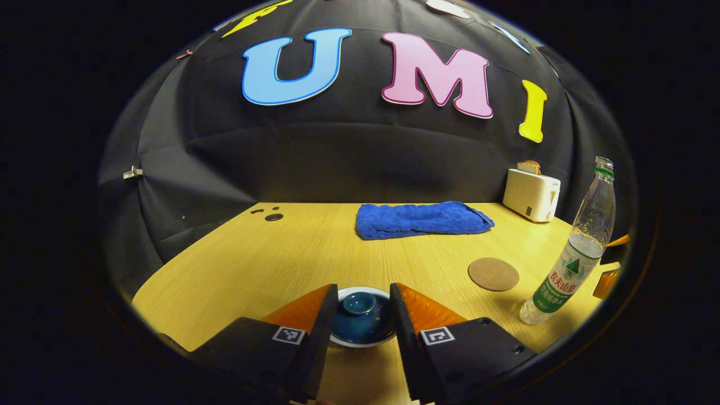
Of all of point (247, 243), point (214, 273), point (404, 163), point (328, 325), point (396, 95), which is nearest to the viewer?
point (328, 325)

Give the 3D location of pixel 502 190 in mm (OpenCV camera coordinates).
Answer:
(534, -70, 520)

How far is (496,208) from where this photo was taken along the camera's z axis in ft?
1.63

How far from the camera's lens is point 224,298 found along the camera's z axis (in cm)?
16.3

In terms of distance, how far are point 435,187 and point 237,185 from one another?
656mm

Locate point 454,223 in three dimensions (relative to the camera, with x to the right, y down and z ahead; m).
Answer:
(0.212, 0.043, 0.366)

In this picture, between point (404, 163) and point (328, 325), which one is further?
point (404, 163)

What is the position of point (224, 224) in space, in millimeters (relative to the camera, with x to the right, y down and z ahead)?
(-392, 59, 410)

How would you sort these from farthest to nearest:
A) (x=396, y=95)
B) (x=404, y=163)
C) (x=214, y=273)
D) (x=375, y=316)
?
(x=404, y=163)
(x=396, y=95)
(x=214, y=273)
(x=375, y=316)

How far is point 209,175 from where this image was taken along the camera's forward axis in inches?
18.19

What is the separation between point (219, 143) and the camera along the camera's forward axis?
0.41 metres

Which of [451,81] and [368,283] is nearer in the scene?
[368,283]

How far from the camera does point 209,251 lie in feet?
0.89

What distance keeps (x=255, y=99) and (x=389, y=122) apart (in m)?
0.38

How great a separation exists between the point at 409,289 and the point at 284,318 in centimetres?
9.6

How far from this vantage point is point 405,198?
1.805 feet

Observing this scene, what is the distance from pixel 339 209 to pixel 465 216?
34.4 centimetres

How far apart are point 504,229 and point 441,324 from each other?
0.42 metres

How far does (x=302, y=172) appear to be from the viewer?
1.643ft

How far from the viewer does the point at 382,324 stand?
11.2cm

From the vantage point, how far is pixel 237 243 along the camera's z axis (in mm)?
316

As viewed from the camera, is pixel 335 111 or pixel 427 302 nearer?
pixel 427 302

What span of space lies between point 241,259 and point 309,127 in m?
0.39
